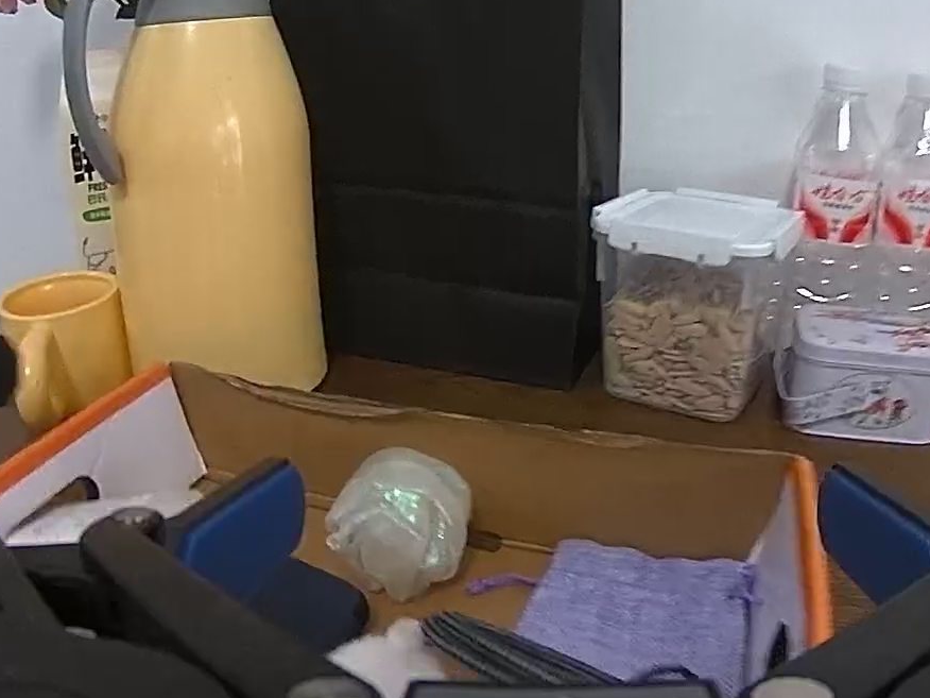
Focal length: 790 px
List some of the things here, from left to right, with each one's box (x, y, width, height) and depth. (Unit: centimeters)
clear plastic food container: [592, 190, 211, 231], 47.1 cm
clear plastic bottle: [788, 64, 92, 244], 51.4 cm

